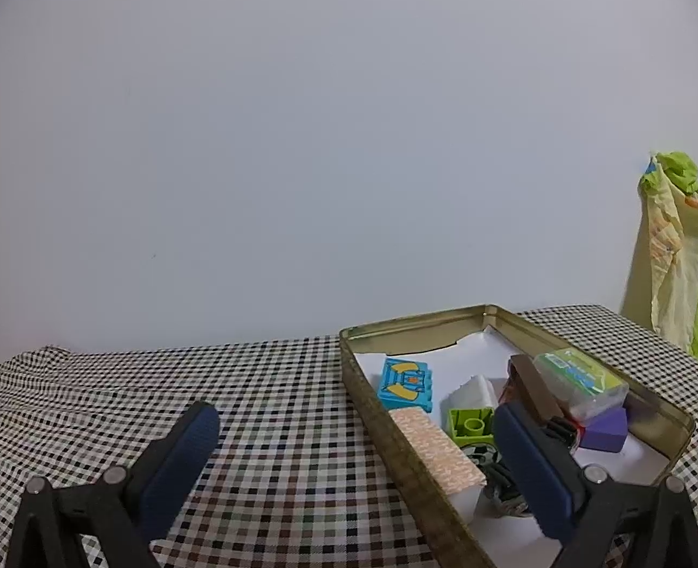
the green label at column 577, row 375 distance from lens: 20 cm.
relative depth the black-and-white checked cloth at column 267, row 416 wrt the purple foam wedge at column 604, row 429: 10 cm.
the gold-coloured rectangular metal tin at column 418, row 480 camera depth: 15 cm.
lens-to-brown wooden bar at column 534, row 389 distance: 21 cm.
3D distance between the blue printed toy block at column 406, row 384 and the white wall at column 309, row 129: 31 cm.
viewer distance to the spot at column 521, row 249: 45 cm.
